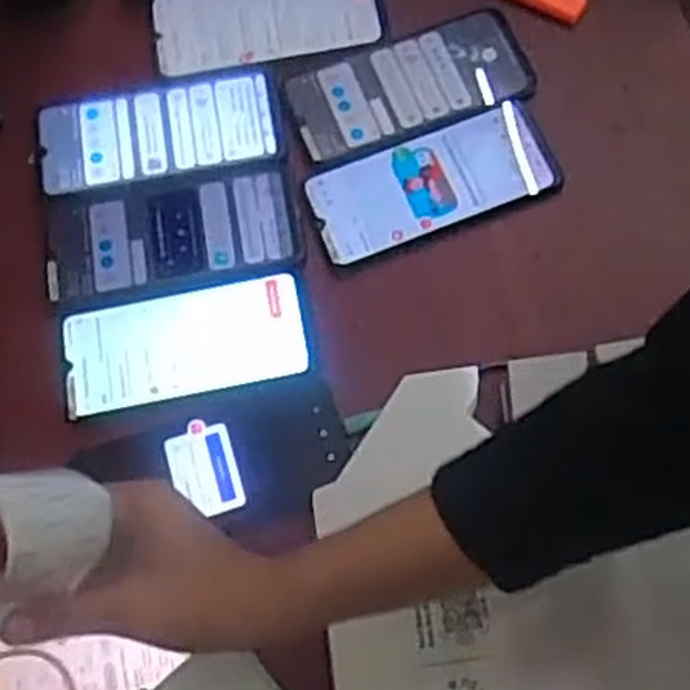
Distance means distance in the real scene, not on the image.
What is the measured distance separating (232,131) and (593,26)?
0.880ft

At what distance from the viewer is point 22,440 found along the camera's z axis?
2.015 feet

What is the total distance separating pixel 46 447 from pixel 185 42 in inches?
12.04

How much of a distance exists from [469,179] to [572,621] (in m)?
0.291

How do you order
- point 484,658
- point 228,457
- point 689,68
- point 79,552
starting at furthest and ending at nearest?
point 689,68, point 228,457, point 484,658, point 79,552

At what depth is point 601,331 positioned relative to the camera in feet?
2.160

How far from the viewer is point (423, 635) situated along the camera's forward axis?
54.6 cm

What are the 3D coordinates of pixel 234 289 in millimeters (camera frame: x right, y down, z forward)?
(-72, -36, 645)

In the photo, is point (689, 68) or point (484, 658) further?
point (689, 68)

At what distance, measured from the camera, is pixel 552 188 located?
2.134ft

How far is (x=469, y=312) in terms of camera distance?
65.6 cm

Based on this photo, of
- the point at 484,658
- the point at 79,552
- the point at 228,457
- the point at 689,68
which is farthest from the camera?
the point at 689,68

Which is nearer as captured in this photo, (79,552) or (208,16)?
(79,552)

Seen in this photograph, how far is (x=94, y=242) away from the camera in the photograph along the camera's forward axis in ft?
2.160

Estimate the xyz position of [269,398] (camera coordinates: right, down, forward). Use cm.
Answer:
(-4.6, 3.3, 60.9)

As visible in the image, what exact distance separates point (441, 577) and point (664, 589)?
5.98 inches

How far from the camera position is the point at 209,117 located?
0.686 meters

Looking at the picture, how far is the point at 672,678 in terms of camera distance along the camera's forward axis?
0.532 m

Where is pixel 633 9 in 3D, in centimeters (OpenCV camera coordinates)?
(20.7, -24.1, 69.3)

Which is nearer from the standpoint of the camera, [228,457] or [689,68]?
[228,457]

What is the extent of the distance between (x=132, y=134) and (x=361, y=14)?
0.607 feet

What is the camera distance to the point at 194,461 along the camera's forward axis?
1.978 feet

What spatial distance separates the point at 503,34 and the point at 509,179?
0.120m
